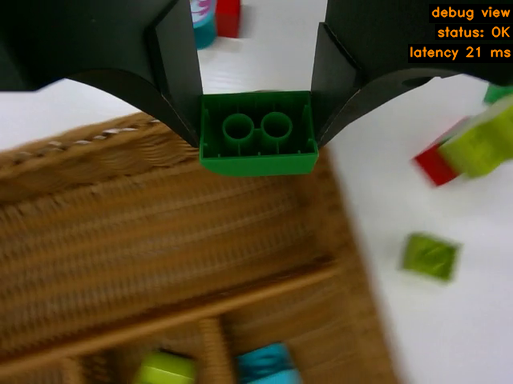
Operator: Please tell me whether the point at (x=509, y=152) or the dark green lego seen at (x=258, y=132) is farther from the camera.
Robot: point at (x=509, y=152)
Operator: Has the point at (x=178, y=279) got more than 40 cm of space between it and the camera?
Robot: No
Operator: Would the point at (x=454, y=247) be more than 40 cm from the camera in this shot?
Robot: No
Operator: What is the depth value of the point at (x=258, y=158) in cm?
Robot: 12.0
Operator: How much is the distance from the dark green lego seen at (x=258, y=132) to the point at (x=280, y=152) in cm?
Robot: 1.2
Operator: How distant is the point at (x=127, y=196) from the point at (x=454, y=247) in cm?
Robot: 25.7
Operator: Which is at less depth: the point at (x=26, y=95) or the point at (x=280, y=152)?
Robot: point at (x=280, y=152)
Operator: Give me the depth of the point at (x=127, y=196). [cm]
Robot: 24.7
